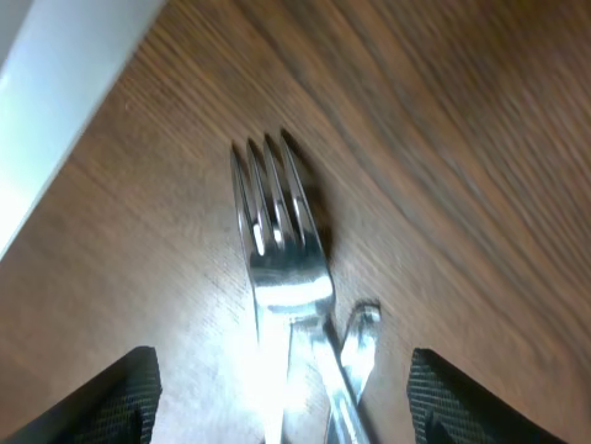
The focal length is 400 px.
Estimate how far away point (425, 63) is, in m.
0.115
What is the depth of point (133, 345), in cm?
17.6
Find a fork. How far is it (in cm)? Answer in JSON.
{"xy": [281, 244], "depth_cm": 14.0}
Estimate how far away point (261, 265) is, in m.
0.143
